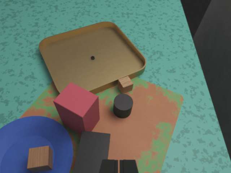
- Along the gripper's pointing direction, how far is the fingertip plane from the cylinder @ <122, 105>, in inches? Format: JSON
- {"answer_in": 10.0}
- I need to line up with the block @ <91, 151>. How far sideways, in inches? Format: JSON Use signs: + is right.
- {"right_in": -1.9}
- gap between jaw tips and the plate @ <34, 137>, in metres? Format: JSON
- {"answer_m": 0.293}
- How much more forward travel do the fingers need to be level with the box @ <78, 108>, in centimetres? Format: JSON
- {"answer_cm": 17.9}
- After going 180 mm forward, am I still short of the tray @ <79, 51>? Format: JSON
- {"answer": true}
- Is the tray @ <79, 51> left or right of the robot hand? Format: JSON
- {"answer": "left"}
